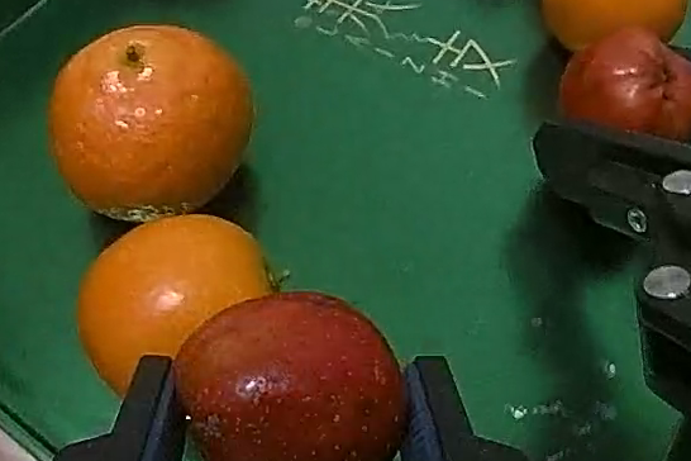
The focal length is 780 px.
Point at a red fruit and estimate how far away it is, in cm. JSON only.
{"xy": [291, 397], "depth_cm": 9.9}
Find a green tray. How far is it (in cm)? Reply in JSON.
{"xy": [404, 71], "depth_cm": 20.6}
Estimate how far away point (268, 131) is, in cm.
19.5
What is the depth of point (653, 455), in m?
0.137
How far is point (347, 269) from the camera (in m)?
0.169
